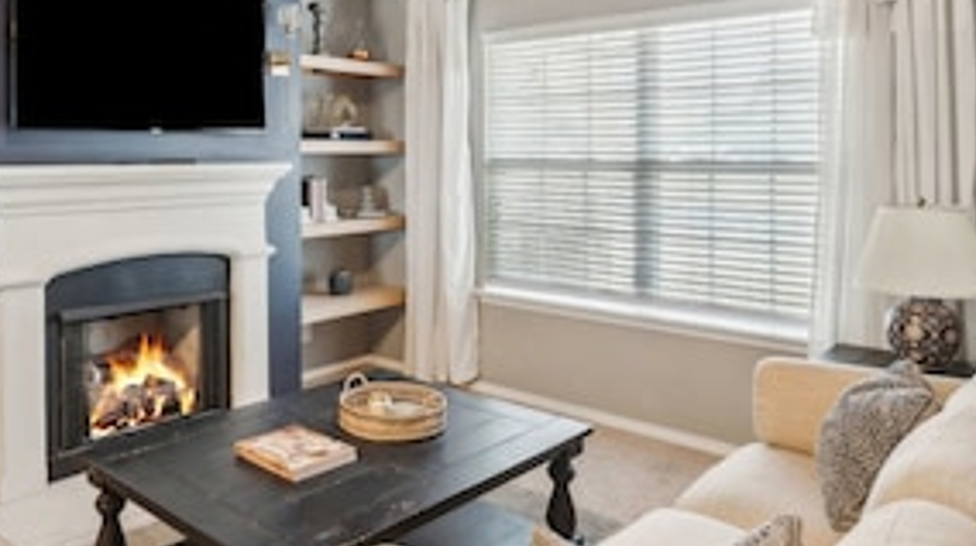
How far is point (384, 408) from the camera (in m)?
2.54
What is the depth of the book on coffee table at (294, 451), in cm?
233.6
